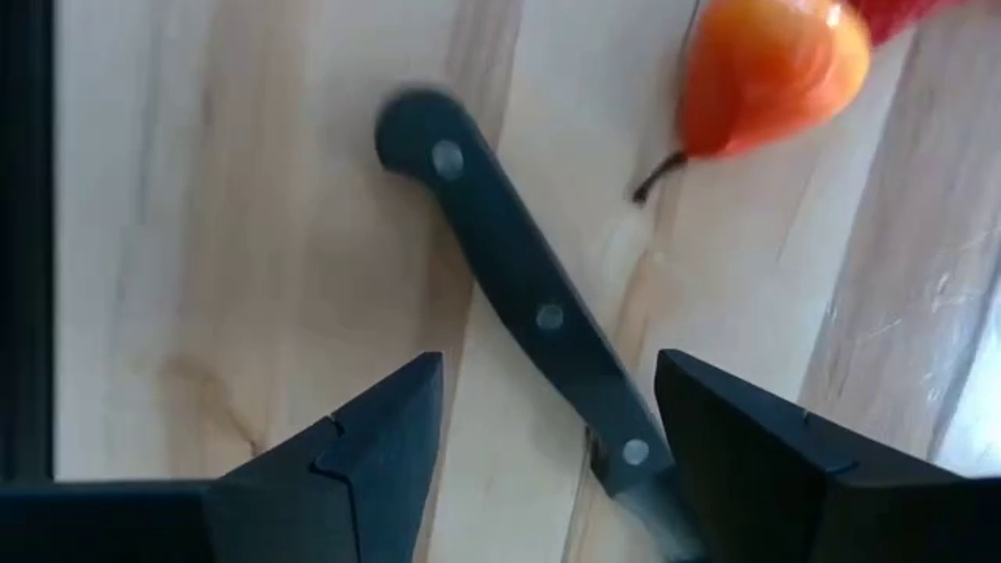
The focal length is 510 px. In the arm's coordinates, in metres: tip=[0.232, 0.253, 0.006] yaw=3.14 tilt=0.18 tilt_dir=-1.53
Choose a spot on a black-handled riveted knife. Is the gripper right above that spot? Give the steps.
Black-handled riveted knife: pixel (524, 319)
Where the gripper would land: (559, 365)
Offset right in the picture ≈ -0.007 m
Offset up in the picture ≈ 0.010 m
Picture right, in the arm's axes = (cos(yaw), sin(yaw)) = (cos(3.14), sin(3.14)) = (-1.000, 0.002)
Picture up, in the arm's axes = (-sin(yaw), cos(yaw)) = (-0.002, -1.000)
Move = offset right × picture right + offset up × picture up = -0.007 × (-1.000, 0.002) + 0.010 × (-0.002, -1.000) = (0.007, -0.010) m
Target = tip + move = (0.232, 0.253) + (0.007, -0.010) = (0.239, 0.243) m
Length of the move = √(0.007² + (-0.010)²) = 0.012 m
Lined up (within 0.02 m)? 0.012 < 0.02, so yes
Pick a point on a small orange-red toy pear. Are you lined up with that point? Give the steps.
Small orange-red toy pear: pixel (768, 71)
Where the gripper would land: (559, 365)
Offset right in the picture ≈ 0.035 m
Offset up in the picture ≈ 0.058 m
Picture right, in the arm's axes = (cos(yaw), sin(yaw)) = (cos(3.14), sin(3.14)) = (-1.000, 0.002)
Picture up, in the arm's axes = (-sin(yaw), cos(yaw)) = (-0.002, -1.000)
Move = offset right × picture right + offset up × picture up = 0.035 × (-1.000, 0.002) + 0.058 × (-0.002, -1.000) = (-0.035, -0.058) m
Target = tip + move = (0.232, 0.253) + (-0.035, -0.058) = (0.197, 0.195) m
Length of the move = √((-0.035)² + (-0.058)²) = 0.068 m
Lined up (within 0.02 m)? 0.068 ≥ 0.02, so no
